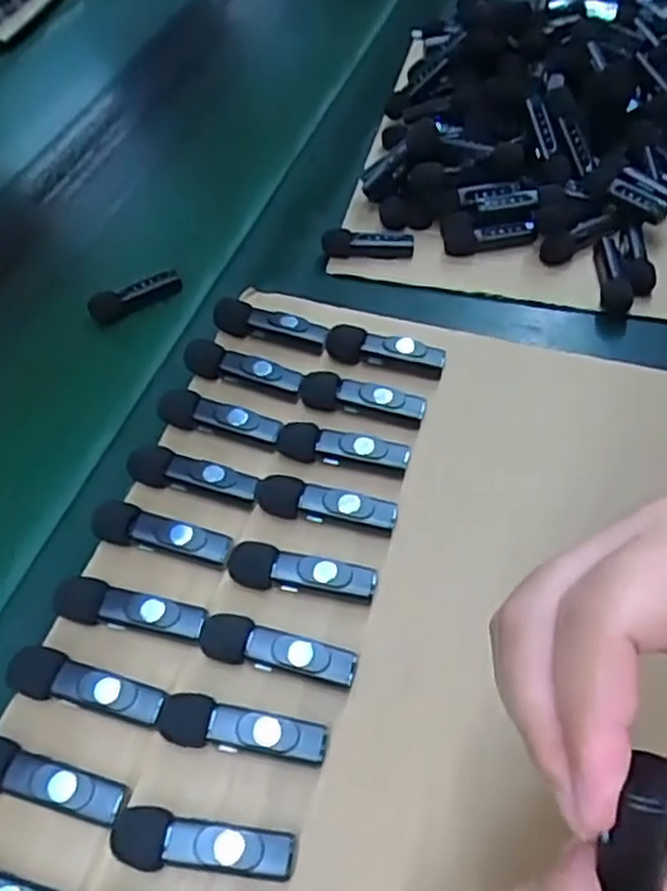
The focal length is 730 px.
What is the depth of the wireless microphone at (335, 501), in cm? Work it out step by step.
Opposite edges: (256, 491), (397, 519)
Physical size parallel to the image plane ≈ 6.7 cm
Apparent size = √((397 - 256)² + (519 - 491)²) = 144 px
Distance from the camera = focal length · physical size / apparent size = 730 · 6.7 / 144 = 34.0 cm
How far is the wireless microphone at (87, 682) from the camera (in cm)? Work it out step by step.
Opposite edges: (9, 663), (159, 712)
Physical size parallel to the image plane ≈ 6.4 cm
Apparent size = √((159 - 9)² + (712 - 663)²) = 158 px
Distance from the camera = focal length · physical size / apparent size = 730 · 6.4 / 158 = 29.6 cm
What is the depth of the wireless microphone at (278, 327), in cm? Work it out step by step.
Opposite edges: (213, 311), (324, 342)
Physical size parallel to the image plane ≈ 6.5 cm
Apparent size = √((324 - 213)² + (342 - 311)²) = 115 px
Distance from the camera = focal length · physical size / apparent size = 730 · 6.5 / 115 = 41.3 cm
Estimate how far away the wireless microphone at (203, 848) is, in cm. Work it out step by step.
Opposite edges: (110, 832), (294, 858)
Physical size parallel to the image plane ≈ 6.6 cm
Apparent size = √((294 - 110)² + (858 - 832)²) = 186 px
Distance from the camera = focal length · physical size / apparent size = 730 · 6.6 / 186 = 25.9 cm
